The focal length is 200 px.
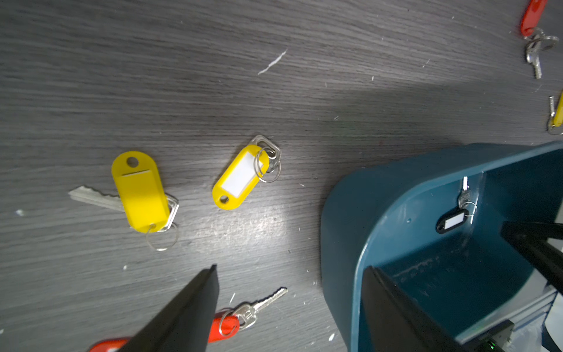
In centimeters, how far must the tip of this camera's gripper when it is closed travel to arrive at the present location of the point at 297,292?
10.9

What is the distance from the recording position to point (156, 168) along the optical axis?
0.119 metres

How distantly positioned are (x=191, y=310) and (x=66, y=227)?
0.101 metres

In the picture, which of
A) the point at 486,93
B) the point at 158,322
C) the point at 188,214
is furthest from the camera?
the point at 486,93

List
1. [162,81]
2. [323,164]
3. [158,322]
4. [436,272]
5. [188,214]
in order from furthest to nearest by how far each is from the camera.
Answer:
[436,272] > [323,164] > [188,214] > [162,81] > [158,322]

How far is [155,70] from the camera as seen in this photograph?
10.8cm

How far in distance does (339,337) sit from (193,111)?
268mm

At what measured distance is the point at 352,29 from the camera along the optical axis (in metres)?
0.142

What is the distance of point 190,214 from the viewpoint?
0.134 meters

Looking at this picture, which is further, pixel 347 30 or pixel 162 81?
pixel 347 30

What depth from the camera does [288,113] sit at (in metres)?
0.141

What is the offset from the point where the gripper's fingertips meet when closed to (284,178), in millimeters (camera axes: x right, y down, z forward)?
(-1, -45, 57)

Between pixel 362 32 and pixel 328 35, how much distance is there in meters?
0.029

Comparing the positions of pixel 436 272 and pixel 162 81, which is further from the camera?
pixel 436 272

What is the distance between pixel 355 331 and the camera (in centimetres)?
12.2

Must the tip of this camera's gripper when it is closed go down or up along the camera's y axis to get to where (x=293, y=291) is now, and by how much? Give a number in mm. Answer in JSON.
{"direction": "down", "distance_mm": 56}

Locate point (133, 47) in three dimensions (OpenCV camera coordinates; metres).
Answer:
(-0.080, -0.060, 0.103)

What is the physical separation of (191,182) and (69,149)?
61 millimetres

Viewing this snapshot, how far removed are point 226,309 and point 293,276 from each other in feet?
0.202

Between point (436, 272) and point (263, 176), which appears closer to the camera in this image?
point (263, 176)

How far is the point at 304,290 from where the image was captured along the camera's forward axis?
190mm

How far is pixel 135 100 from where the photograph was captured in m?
0.108

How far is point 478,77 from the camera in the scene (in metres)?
0.200

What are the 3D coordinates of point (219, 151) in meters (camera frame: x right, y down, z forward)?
(-0.044, -0.012, 0.131)

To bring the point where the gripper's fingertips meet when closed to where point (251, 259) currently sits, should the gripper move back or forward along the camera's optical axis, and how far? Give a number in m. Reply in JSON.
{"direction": "forward", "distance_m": 0.065}

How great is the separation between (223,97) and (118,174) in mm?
74

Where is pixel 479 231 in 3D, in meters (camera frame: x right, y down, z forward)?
(0.239, 0.070, 0.242)
